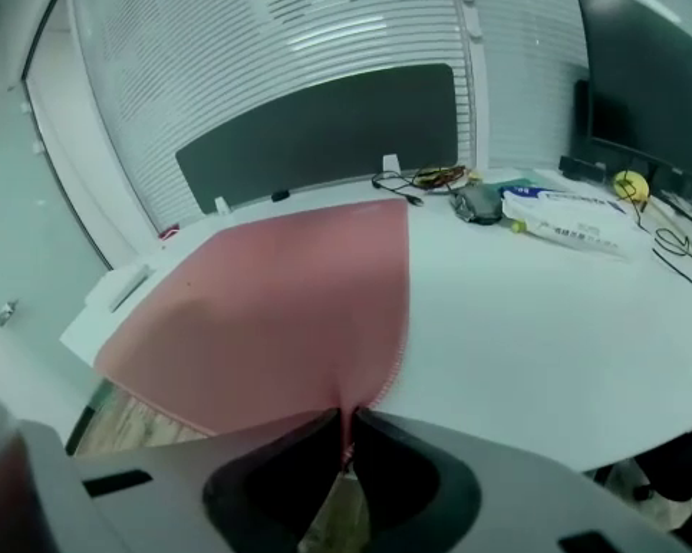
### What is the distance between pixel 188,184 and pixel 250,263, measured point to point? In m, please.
0.588 m

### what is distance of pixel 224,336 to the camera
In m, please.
0.174 m

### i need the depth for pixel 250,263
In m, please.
0.277 m

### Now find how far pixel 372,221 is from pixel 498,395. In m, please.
0.249 m

